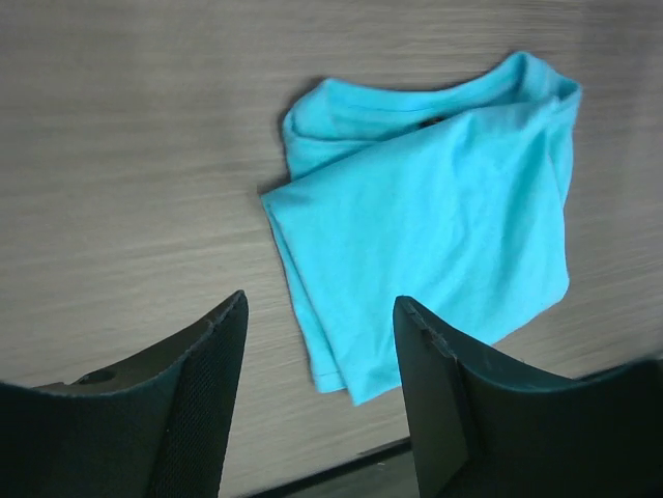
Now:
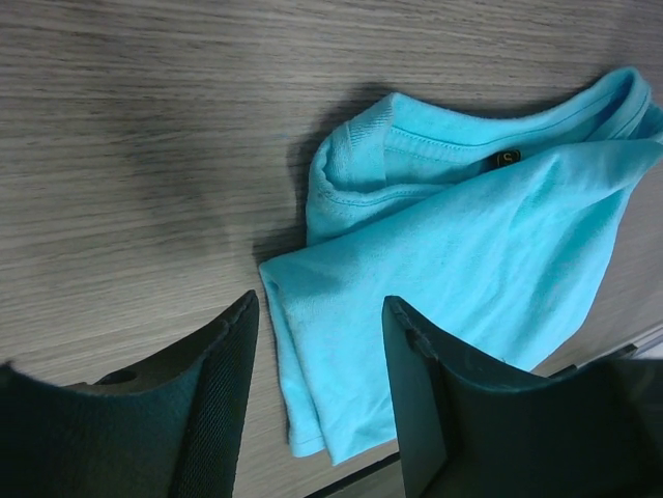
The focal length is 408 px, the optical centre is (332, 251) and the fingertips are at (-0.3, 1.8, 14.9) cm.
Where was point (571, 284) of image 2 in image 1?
[530, 224]
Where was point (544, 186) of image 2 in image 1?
[469, 137]
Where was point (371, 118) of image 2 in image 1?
[315, 94]
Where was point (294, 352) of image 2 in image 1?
[296, 273]
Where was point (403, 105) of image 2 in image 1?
[337, 84]
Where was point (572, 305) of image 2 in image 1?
[540, 246]
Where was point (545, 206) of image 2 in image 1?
[475, 152]
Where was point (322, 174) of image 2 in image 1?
[290, 130]
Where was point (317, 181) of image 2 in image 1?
[287, 134]
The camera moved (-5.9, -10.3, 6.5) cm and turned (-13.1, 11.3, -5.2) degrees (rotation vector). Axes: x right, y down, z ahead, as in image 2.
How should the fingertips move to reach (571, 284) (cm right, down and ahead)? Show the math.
Same point in image 1: (530, 224)
Lens distortion: small
Corrected for the turn = (530, 224) rotated by (13.1, -11.3, 5.2) degrees = (449, 147)
Shift in y = 147 - 284 = -137 px
Pixels from centre = 147 - 251 = -104 px
Depth = (focal length · move down - pixels from centre · move ahead) / shift = (408 · (-10.3) - (-104) · 6.5) / (-137) = (-4202.4 - (-676)) / (-137) = -3526.4 / (-137) = 25.7 cm
Right of the camera = (x - centre x) · depth / focal length = (571 - 332) · 25.7 / 408 = 15.1 cm
Down from the camera = (y - centre y) · depth / focal length = (284 - 251) · 25.7 / 408 = 2.1 cm
Offset = (right, down, depth) - fingertips = (15.1, 2.1, 25.7) - (-0.3, 1.8, 14.9) = (15.4, 0.3, 10.8) cm
Between the fingers? no
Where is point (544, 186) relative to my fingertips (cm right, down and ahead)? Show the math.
Same point in image 1: (469, 137)
Lens distortion: small
Corrected for the turn = (469, 137) rotated by (13.1, -11.3, 5.2) degrees = (406, 47)
Shift in y = 47 - 186 = -139 px
Pixels from centre = 47 - 251 = -204 px
Depth = (focal length · move down - pixels from centre · move ahead) / shift = (408 · (-10.3) - (-204) · 6.5) / (-139) = (-4202.4 - (-1326)) / (-139) = -2876.4 / (-139) = 20.7 cm
Right of the camera = (x - centre x) · depth / focal length = (544 - 332) · 20.7 / 408 = 10.8 cm
Down from the camera = (y - centre y) · depth / focal length = (186 - 251) · 20.7 / 408 = -3.3 cm
Offset = (right, down, depth) - fingertips = (10.8, -3.3, 20.7) - (-0.3, 1.8, 14.9) = (11.1, -5.1, 5.8) cm
Between the fingers? no
